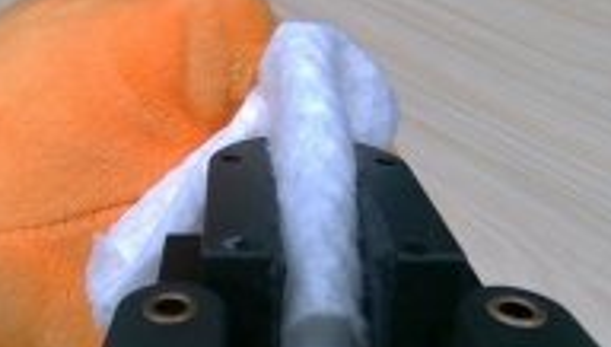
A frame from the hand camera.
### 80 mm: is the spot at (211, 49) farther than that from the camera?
Yep

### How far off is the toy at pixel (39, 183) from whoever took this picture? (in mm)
Roughly 105 mm.

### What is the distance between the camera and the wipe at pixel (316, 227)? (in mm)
Estimated at 88 mm.

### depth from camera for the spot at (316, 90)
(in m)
0.110 m or so.

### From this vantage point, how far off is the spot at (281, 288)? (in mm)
That's 78 mm.

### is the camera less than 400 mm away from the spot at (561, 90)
Yep

